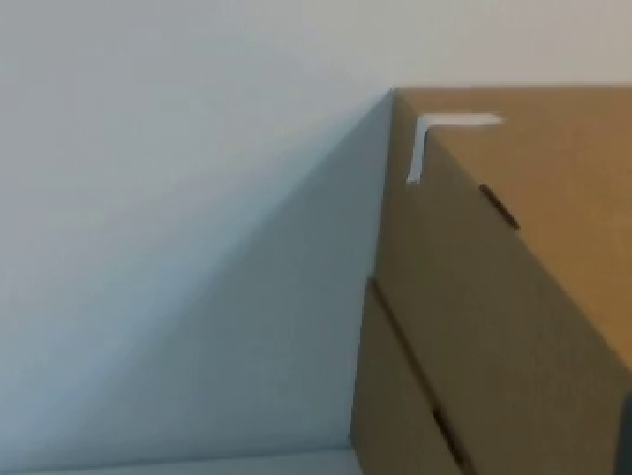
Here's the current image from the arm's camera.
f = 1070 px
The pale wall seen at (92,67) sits 58.5 centimeters from the camera.
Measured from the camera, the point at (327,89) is 61.6 centimeters away.
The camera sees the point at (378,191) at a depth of 65.7 centimeters.
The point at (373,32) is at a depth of 60.4 centimeters.
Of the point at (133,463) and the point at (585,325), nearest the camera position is the point at (585,325).
